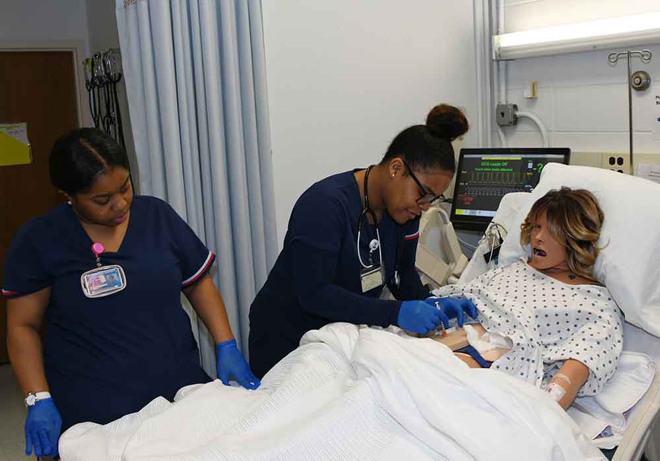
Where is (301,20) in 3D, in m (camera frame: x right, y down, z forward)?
(-0.12, -0.89, 2.82)

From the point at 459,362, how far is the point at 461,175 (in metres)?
1.82

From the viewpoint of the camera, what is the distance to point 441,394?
1.41 metres

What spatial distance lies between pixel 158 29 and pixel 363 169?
3.20 feet

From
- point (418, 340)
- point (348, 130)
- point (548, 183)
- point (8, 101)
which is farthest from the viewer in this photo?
point (8, 101)

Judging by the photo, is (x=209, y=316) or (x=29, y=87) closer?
(x=209, y=316)

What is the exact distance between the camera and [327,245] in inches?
67.5

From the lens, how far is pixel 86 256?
167cm

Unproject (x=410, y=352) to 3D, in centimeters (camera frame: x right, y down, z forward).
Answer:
(19, 28, 153)

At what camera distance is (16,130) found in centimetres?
412

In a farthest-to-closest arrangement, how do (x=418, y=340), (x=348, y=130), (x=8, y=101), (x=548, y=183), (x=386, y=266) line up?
1. (x=8, y=101)
2. (x=348, y=130)
3. (x=548, y=183)
4. (x=386, y=266)
5. (x=418, y=340)

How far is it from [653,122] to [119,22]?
2210 millimetres

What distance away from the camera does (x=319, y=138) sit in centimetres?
293

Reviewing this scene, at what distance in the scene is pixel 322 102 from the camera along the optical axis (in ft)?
9.57

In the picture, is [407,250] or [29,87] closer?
[407,250]

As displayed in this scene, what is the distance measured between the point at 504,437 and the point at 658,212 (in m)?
1.11

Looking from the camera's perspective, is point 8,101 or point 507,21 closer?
point 507,21

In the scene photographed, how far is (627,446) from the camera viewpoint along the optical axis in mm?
1504

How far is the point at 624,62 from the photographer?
292cm

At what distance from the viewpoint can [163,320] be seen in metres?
1.75

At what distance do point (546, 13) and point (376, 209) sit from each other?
6.19 ft

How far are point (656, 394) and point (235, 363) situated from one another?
3.65 ft

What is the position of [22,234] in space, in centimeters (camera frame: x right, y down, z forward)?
(-76, 1, 164)
